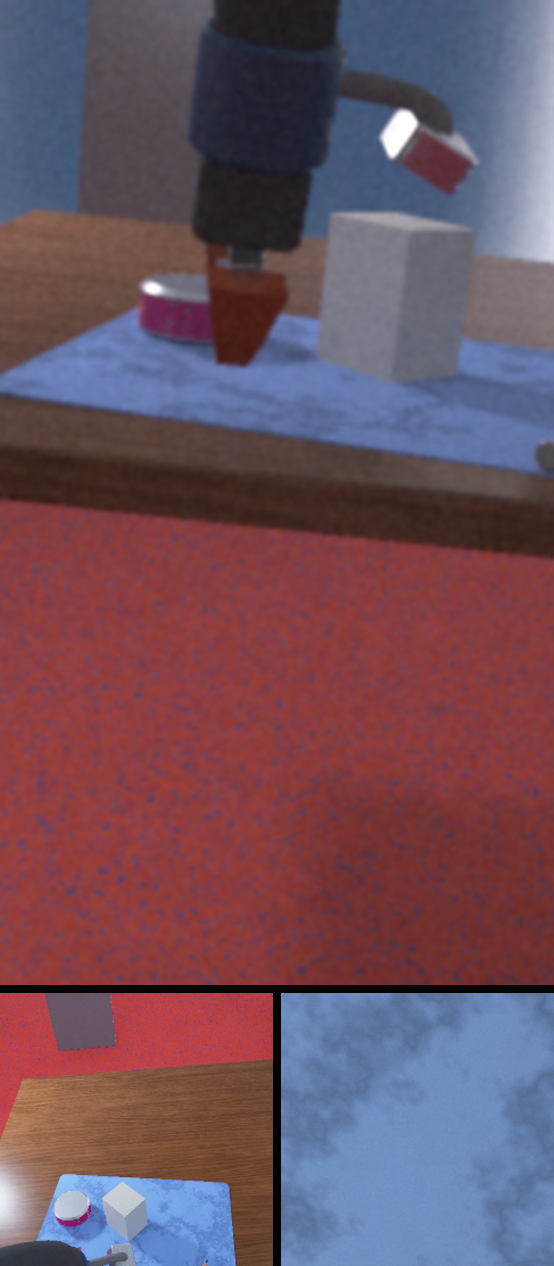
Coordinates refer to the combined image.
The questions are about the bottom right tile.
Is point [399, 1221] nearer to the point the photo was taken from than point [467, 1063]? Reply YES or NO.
NO
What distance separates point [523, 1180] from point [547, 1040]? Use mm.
31 millimetres
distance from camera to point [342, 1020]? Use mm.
158 millimetres
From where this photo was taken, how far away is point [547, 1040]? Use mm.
147 millimetres
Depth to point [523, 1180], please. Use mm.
163 millimetres
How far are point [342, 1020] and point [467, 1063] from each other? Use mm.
26 millimetres
